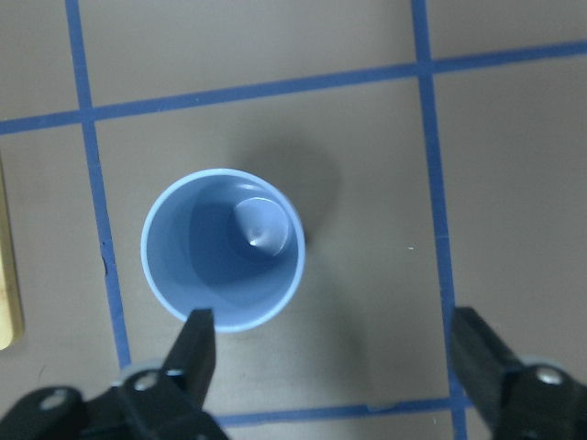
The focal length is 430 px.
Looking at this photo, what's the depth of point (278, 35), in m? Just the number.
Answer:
0.300
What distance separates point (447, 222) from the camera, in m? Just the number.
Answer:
0.295
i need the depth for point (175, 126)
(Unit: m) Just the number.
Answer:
0.306
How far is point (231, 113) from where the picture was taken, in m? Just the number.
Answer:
0.303
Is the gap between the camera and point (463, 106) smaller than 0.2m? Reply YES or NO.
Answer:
NO.
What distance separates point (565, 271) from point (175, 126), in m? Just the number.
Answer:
0.290
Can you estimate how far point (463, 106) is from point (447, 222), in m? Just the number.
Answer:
0.080
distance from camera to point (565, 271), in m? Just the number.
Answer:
0.291
